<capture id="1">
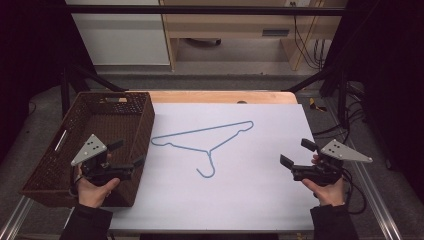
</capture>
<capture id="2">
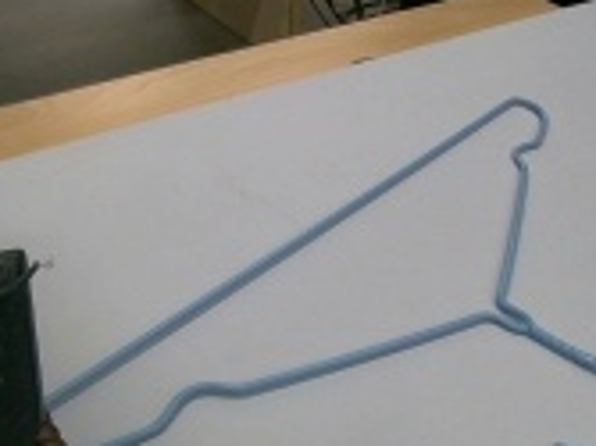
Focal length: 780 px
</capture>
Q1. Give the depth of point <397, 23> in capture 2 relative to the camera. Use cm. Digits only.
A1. 66.3

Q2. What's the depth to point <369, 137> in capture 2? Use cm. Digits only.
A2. 48.9

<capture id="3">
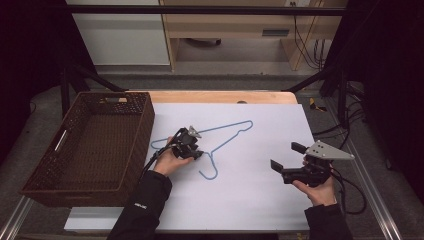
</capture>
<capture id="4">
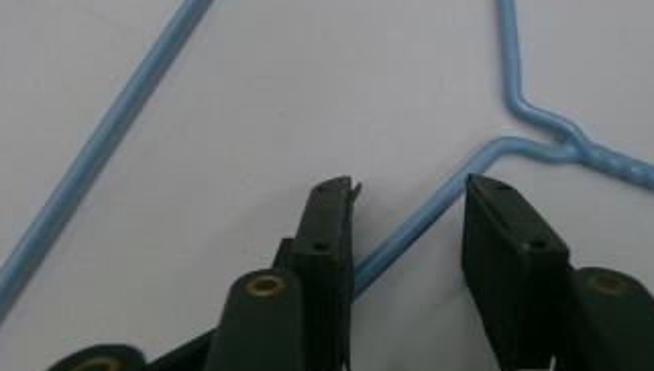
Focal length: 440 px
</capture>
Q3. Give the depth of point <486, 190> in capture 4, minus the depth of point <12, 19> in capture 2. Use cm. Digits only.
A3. -187.3

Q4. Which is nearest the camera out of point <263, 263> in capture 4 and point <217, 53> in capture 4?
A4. point <263, 263> in capture 4

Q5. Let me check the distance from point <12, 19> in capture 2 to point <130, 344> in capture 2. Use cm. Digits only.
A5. 183.1

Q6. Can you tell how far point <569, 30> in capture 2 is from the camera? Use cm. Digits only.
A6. 64.7

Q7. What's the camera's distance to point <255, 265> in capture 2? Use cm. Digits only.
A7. 38.5

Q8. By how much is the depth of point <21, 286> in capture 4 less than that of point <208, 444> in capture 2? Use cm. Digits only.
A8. 18.3

